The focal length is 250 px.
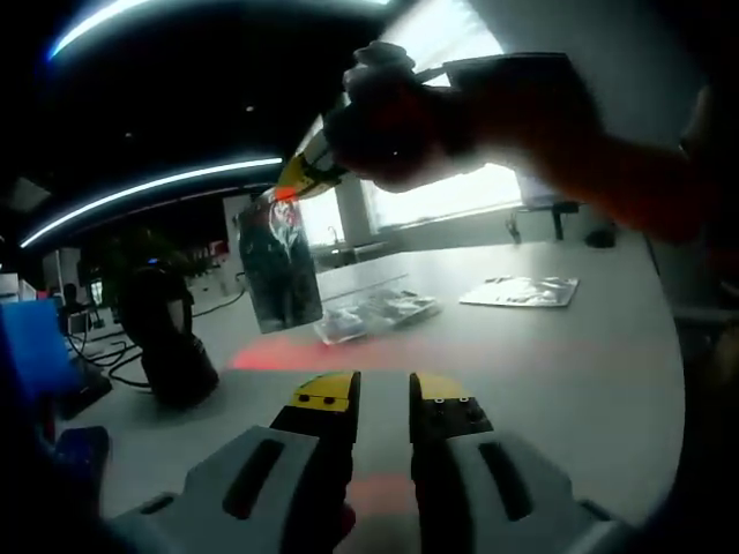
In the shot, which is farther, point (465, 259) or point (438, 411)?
point (465, 259)

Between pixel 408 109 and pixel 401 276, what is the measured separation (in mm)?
496

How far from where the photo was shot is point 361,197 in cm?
235.2

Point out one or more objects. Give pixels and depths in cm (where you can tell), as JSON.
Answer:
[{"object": "red scan glow", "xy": [289, 360], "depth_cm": 26.3}, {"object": "round black barcode scanner", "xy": [163, 335]}, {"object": "white table", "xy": [554, 358], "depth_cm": 14.7}]

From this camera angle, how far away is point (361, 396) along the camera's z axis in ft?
0.595

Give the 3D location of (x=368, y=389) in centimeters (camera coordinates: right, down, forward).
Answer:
(-0.8, 9.2, 18.9)

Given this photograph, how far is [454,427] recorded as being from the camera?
0.070 meters

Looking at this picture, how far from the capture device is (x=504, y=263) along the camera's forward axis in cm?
52.1

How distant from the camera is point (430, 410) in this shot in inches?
3.19

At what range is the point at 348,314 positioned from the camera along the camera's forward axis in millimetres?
386

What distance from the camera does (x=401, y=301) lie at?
1.275 ft

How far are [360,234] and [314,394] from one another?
2.546 metres

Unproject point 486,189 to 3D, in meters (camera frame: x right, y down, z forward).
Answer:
(0.610, -0.505, 1.216)

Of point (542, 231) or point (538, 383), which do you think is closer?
point (538, 383)

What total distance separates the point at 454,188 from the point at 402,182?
139.0 centimetres

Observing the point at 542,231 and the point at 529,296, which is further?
the point at 542,231

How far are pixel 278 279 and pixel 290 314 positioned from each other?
3.9cm

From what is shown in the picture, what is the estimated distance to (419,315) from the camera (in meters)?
0.336
